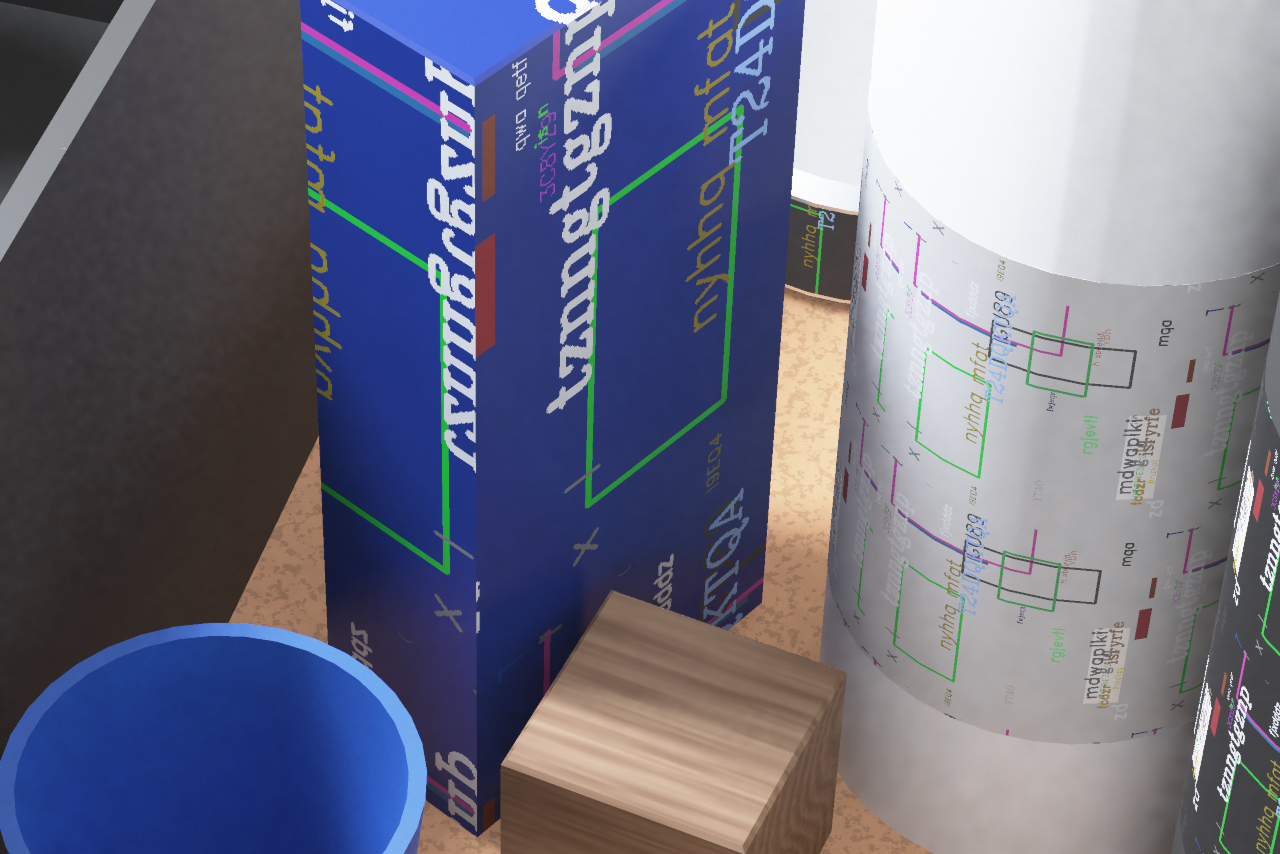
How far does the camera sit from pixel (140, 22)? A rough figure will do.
Estimated at 0.66 m.
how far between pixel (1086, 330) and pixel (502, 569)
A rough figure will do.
Estimated: 0.12 m.
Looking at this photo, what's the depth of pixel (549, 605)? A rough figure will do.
Around 0.73 m.
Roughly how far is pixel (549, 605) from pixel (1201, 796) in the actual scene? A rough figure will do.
Roughly 0.13 m in a straight line.
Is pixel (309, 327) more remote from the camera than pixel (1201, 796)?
yes
